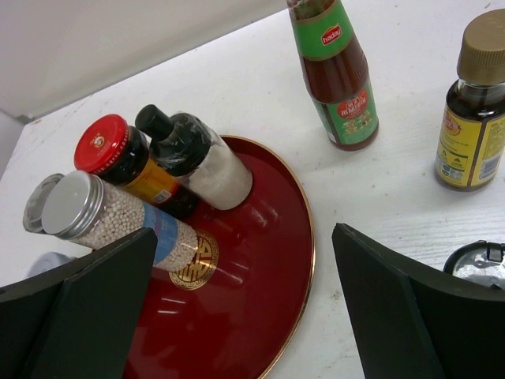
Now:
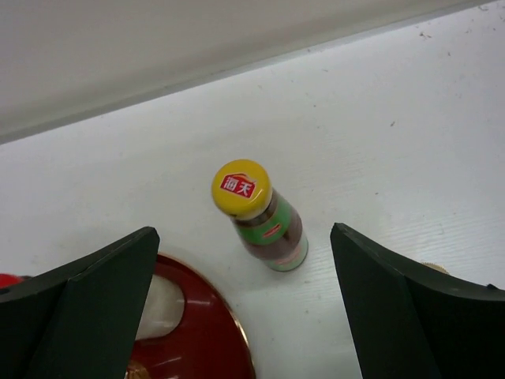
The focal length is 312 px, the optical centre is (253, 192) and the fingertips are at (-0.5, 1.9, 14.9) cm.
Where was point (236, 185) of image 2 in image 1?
out of view
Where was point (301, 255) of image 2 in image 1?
[371, 125]
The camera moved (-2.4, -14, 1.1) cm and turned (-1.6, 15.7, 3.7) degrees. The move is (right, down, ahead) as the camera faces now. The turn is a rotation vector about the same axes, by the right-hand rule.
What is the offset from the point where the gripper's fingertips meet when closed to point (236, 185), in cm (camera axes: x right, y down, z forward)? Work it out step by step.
In image 1: out of view, so can't triangulate
Depth by eye ≈ 16.9 cm
Right of the camera = (x - centre x) · depth / focal length = (236 - 253) · 16.9 / 312 = -0.9 cm
Down from the camera = (y - centre y) · depth / focal length = (185 - 192) · 16.9 / 312 = -0.4 cm
From the fingertips = (right, down, depth) - fingertips = (-0.9, -0.4, 16.9) - (-0.5, 1.9, 14.9) = (-0.4, -2.3, 2.0) cm
Would the fingertips close on that exact spot? no
